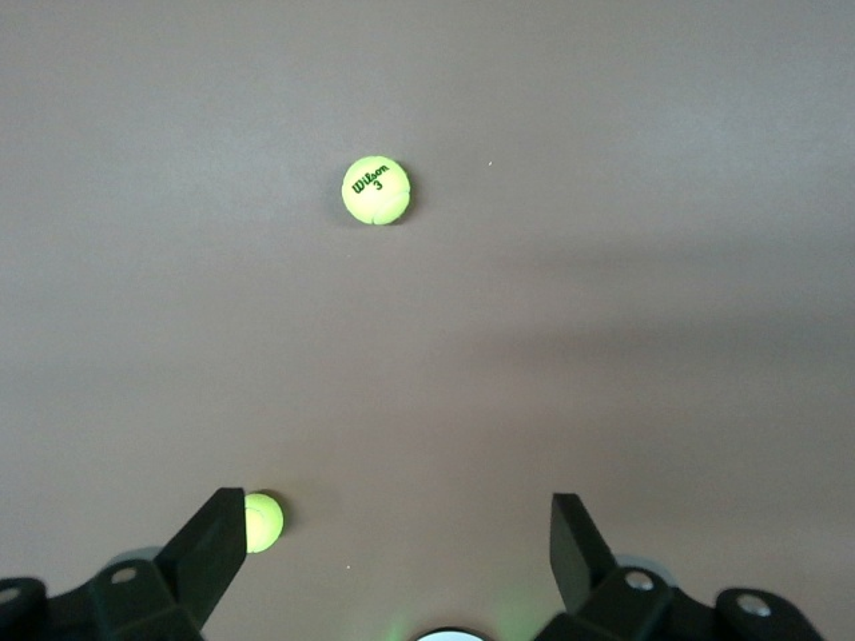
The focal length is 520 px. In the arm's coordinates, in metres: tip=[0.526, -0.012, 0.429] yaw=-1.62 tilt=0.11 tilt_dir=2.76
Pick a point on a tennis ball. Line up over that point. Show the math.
Tennis ball: pixel (376, 187)
Spot straight below the gripper: (436, 309)
Gap right in the image ≈ -0.055 m
Gap up in the image ≈ 0.129 m
Image right, in the arm's axes = (cos(yaw), sin(yaw)) = (cos(-1.62), sin(-1.62)) = (-0.049, -0.999)
Image up, in the arm's axes = (-sin(yaw), cos(yaw)) = (0.999, -0.049)
Move = gap right · image right + gap up · image up = -0.055 · (-0.049, -0.999) + 0.129 · (0.999, -0.049) = (0.132, 0.049) m
Goal = tip + move = (0.526, -0.012) + (0.132, 0.049) = (0.658, 0.037) m
Distance to move = √(0.132² + 0.049²) = 0.141 m
Already lined up (within 0.02 m)? 0.141 ≥ 0.02, so no
